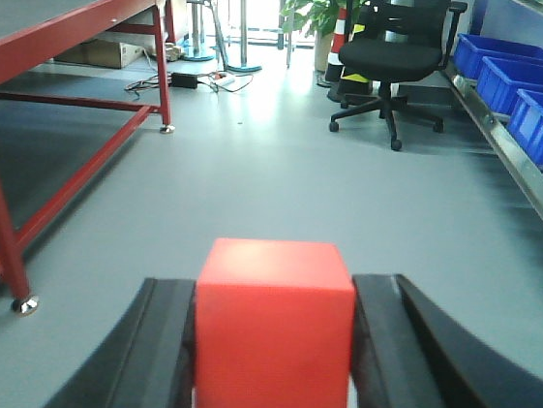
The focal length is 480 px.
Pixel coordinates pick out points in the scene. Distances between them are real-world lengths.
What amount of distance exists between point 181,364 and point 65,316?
60.66 inches

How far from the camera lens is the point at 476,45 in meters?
2.578

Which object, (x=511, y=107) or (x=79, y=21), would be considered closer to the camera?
(x=79, y=21)

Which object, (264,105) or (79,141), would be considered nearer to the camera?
(79,141)

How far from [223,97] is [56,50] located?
1.704 meters

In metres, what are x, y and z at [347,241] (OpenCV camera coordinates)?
(0.292, 0.143, 1.834)

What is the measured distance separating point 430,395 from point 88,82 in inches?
138.02

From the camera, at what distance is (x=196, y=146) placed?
8.098 ft

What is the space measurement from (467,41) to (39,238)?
7.401ft

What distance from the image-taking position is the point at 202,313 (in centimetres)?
9.6

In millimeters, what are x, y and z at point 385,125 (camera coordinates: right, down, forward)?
(666, -460, 2773)

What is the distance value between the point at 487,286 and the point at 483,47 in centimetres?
150.9

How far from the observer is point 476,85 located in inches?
91.39

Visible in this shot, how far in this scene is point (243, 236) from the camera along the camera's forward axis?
183.1 centimetres

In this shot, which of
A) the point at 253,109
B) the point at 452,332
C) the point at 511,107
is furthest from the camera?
the point at 253,109

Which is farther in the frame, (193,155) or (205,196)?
(193,155)

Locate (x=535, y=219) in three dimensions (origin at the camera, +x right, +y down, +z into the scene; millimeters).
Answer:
(1092, 62, 2005)

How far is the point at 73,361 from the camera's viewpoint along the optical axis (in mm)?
1330

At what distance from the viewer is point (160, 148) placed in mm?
2435

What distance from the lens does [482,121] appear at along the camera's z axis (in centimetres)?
208.5

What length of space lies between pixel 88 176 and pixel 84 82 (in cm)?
157.3

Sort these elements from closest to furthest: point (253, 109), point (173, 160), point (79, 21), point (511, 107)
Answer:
1. point (79, 21)
2. point (511, 107)
3. point (173, 160)
4. point (253, 109)

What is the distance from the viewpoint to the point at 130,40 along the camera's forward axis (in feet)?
7.854
